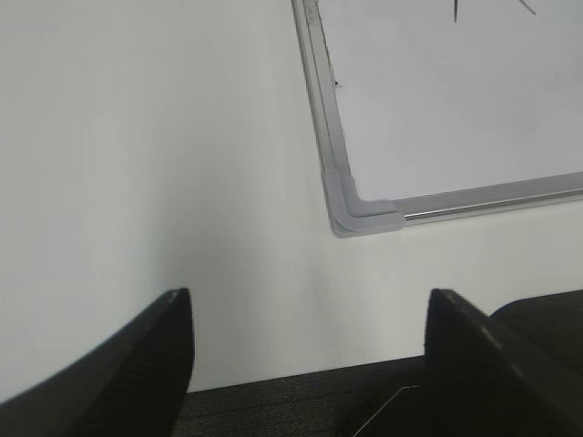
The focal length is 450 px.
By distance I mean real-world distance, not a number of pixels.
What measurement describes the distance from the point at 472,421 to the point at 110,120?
328mm

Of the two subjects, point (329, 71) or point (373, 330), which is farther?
point (329, 71)

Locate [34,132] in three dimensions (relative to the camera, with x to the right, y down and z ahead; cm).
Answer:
(-19.7, -5.5, 34.6)

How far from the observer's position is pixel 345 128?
1.085 feet

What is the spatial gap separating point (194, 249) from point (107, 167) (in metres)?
0.094

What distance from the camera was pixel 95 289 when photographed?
308 mm

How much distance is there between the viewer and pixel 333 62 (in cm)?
34.8

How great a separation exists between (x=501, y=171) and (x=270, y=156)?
164 mm

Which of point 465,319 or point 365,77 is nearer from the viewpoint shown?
point 465,319

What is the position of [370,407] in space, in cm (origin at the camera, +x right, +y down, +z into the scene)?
(5.0, 12.9, 28.5)

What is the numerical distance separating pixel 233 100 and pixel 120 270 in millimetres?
150

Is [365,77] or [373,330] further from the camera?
[365,77]

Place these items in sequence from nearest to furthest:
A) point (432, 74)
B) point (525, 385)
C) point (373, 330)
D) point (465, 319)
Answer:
point (525, 385) < point (465, 319) < point (373, 330) < point (432, 74)

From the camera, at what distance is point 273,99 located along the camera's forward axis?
346mm

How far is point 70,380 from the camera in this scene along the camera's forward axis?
0.078 meters

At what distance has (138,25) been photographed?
37.2 cm

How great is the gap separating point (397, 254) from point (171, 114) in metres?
0.199

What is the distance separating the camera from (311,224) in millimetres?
315

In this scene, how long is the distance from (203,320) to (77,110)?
19.2 cm

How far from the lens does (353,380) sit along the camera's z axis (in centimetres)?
29.0

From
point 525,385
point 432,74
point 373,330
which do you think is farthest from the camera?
point 432,74

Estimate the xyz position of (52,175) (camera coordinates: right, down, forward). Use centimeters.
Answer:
(-17.7, -2.1, 33.5)

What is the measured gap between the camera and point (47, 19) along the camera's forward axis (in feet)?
1.237
